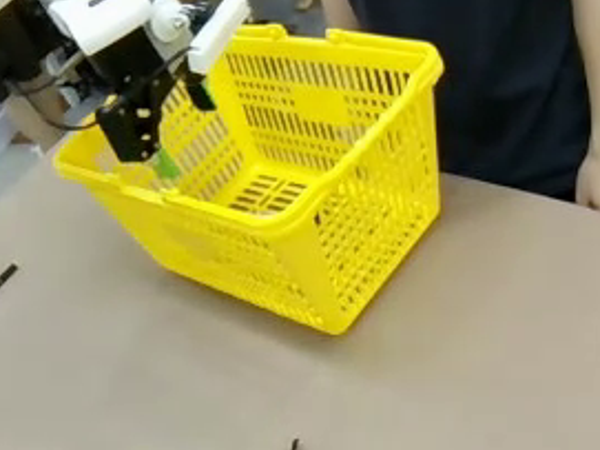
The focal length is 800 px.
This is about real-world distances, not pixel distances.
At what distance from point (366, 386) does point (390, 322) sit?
0.074 metres

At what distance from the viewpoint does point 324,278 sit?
697mm

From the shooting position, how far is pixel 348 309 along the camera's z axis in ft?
2.453

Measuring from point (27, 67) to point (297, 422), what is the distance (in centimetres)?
201.0

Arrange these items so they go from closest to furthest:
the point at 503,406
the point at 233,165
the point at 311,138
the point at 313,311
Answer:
the point at 503,406 < the point at 313,311 < the point at 311,138 < the point at 233,165

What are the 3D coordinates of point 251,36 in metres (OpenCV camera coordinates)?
(-0.052, -0.210, 0.878)

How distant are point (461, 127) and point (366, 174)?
38.3cm

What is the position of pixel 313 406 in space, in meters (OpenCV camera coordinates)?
(0.013, 0.164, 0.717)

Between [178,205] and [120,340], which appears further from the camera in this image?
[120,340]

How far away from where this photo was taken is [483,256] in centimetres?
78.1

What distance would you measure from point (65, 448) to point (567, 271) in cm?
53.3

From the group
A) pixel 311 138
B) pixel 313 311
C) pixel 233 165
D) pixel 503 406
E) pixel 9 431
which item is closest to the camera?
pixel 503 406

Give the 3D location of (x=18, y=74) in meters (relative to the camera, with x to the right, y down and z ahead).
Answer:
(-0.864, -0.488, 2.381)

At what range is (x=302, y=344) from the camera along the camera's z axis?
77.7 cm

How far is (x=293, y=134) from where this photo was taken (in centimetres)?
92.8

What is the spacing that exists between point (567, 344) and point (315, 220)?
0.806 feet

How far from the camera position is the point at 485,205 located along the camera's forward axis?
830 mm

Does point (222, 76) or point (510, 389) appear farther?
point (222, 76)

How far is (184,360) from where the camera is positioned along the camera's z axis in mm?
814

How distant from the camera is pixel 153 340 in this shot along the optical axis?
2.798ft

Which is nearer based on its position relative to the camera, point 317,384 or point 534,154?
point 317,384

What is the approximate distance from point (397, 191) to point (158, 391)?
0.312m

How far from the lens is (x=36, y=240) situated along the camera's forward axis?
1.091 m
